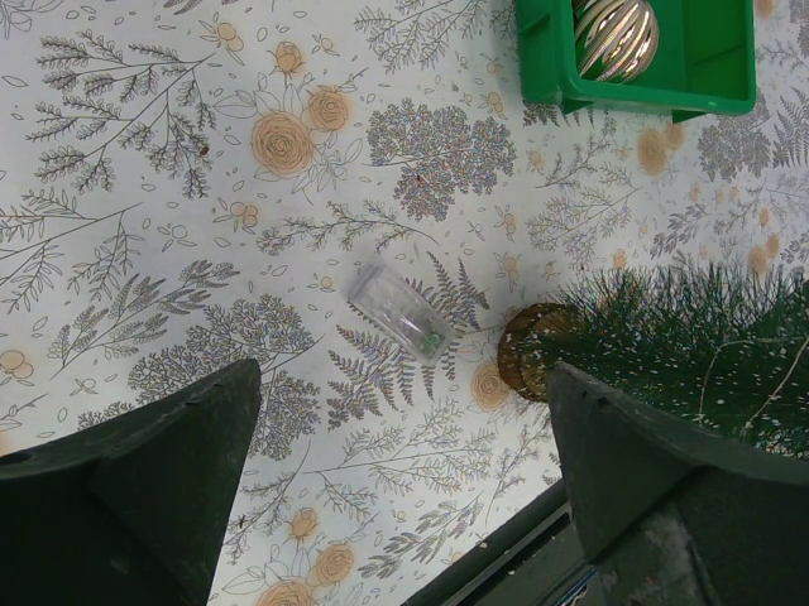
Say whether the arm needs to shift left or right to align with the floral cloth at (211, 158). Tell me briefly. Hmm, left.
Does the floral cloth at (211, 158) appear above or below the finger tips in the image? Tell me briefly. In the image, the floral cloth at (211, 158) is above the finger tips.
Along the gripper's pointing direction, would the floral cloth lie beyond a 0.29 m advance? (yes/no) No.
